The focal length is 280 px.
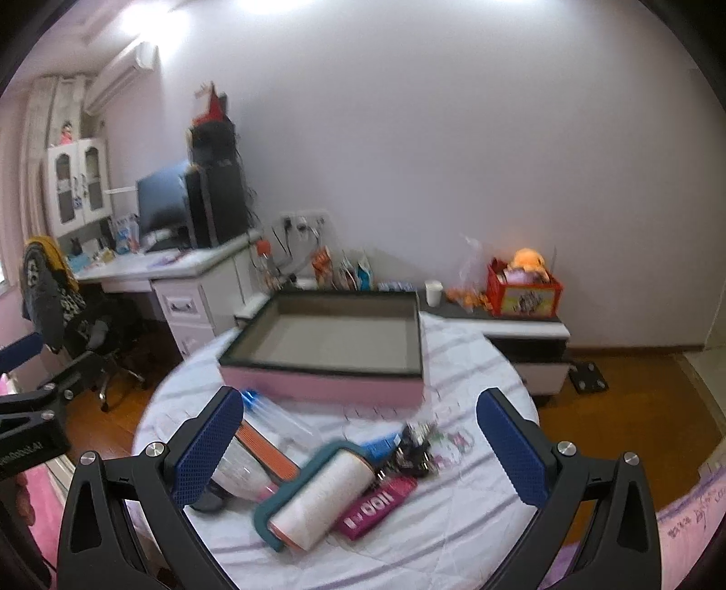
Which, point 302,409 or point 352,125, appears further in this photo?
point 352,125

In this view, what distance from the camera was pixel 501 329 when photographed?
1005mm

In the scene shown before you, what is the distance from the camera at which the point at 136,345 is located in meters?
1.300

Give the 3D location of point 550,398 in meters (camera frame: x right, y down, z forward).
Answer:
(0.956, 0.435, 1.102)

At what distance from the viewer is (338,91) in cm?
96.3

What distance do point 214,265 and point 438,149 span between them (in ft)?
3.446

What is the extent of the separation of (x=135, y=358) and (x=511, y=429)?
217.2 cm

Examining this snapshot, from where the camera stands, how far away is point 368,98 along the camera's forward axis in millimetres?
961

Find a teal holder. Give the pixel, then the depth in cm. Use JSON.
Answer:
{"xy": [317, 494], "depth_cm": 19.8}

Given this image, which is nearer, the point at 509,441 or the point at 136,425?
the point at 509,441

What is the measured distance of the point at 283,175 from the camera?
1203mm

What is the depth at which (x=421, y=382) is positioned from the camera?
31.4 centimetres

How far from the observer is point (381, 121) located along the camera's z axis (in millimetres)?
1005

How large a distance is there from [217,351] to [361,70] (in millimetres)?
1245

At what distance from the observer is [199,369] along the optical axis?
0.413m

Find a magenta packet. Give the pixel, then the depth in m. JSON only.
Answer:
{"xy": [376, 505], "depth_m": 0.209}

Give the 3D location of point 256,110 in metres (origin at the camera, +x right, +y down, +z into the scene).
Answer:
(-0.501, -0.985, 1.053)

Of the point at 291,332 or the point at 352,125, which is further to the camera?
the point at 352,125

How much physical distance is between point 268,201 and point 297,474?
1.327m
